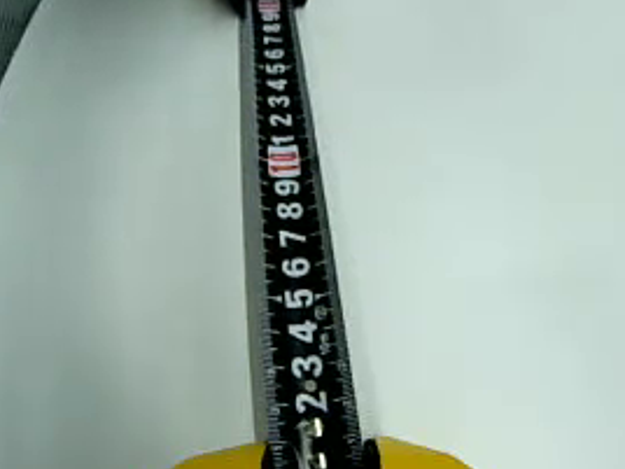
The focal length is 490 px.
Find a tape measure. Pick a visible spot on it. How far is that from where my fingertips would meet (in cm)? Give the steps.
Where the fingertips would meet: pixel (336, 423), depth ≈ 12.5 cm
Tape measure: pixel (311, 428), depth ≈ 11.8 cm
Ahead = object depth - fingertip depth = 11.8 - 12.5 = -0.7 cm
Right of the fingertips ≈ -0.7 cm
Down from the fingertips ≈ -0.2 cm
Distance = sqrt(ahead^2 + right^2 + down^2) = sqrt((-0.7)^2 + (-0.7)^2 + (-0.2)^2) = 1.0 cm
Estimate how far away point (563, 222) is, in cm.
15.8
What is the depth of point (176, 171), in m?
0.180
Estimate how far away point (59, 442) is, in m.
0.126
